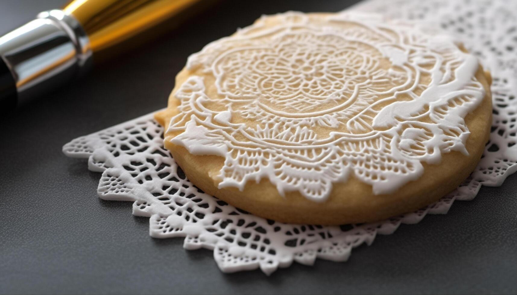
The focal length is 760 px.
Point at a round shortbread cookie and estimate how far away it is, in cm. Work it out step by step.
Position in the image: (329, 118)
Endpoints: (158, 121), (489, 113)
Size in pixels = √((489 − 158)² + (121 − 113)²) = 331 px
True size ≈ 7.5 cm
Depth = focal length × true size ÷ size in pixels = 760 × 7.5 ÷ 331 = 17.2 cm
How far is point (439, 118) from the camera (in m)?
0.17
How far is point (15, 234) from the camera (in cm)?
16.5
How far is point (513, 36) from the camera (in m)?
0.22
